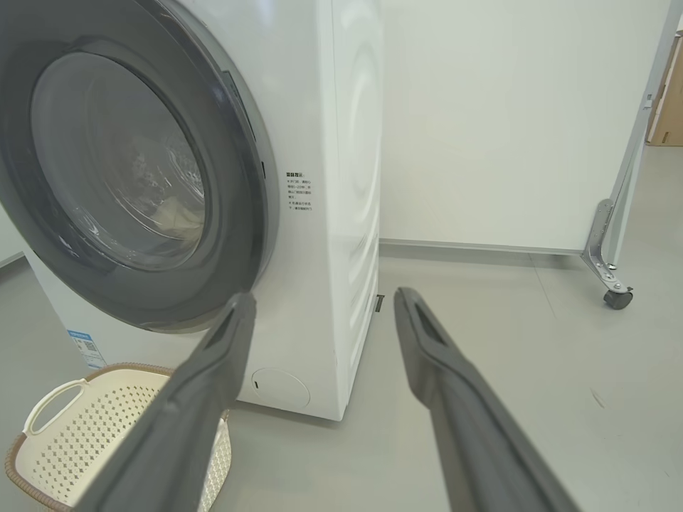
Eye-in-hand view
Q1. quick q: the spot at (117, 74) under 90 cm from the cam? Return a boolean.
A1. True

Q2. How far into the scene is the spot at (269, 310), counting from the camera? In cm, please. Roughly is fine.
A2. 51 cm.

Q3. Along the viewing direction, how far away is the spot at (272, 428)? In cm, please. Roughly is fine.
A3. 63 cm.

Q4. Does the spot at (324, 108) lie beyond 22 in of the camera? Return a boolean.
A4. False

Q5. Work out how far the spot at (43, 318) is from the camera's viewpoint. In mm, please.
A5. 958 mm.

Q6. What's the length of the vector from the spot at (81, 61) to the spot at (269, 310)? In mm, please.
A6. 400 mm.

